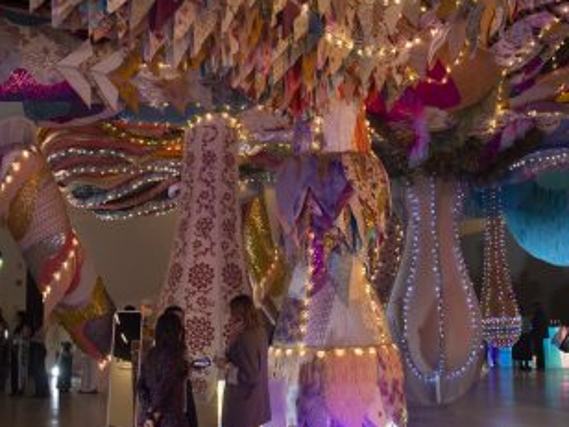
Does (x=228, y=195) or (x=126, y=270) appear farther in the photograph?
(x=126, y=270)

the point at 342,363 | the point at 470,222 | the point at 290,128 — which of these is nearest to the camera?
the point at 342,363

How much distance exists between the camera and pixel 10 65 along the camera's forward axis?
659cm

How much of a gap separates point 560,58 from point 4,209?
4784mm

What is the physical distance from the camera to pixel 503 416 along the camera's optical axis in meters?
9.10

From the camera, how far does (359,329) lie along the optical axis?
6057mm

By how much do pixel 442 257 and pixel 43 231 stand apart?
4095mm

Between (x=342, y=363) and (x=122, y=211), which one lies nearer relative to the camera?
(x=342, y=363)

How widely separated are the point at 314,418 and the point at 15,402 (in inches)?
287

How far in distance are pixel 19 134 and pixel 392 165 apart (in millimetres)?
3903

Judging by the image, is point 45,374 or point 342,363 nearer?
point 342,363

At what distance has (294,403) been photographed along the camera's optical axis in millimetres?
6105

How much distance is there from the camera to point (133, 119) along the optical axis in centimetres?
785

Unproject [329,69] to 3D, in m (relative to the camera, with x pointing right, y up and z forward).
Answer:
(0.29, 0.91, 5.66)

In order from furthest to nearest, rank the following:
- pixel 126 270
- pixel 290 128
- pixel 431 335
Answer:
1. pixel 126 270
2. pixel 431 335
3. pixel 290 128

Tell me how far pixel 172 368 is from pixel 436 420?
468 centimetres

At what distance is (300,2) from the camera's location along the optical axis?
4.70m

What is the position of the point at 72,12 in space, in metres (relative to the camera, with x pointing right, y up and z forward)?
(-1.01, 0.97, 4.38)

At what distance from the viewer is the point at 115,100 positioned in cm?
522

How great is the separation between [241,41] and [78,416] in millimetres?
6693

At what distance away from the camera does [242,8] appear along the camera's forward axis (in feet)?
14.6

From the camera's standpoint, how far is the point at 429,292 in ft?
30.1

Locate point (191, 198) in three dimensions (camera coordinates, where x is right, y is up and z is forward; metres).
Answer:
(-0.66, 0.11, 6.47)
